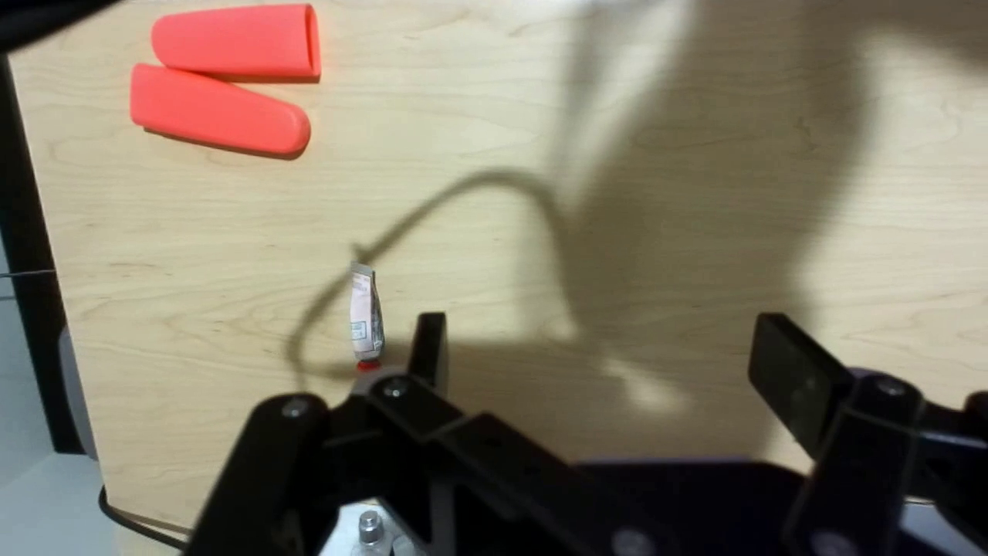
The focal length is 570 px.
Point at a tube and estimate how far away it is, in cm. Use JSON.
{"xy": [367, 317], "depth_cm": 40.1}
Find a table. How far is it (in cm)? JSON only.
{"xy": [431, 154], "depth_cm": 38.7}
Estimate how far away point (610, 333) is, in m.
0.411
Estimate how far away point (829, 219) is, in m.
0.374
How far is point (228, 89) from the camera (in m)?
0.375
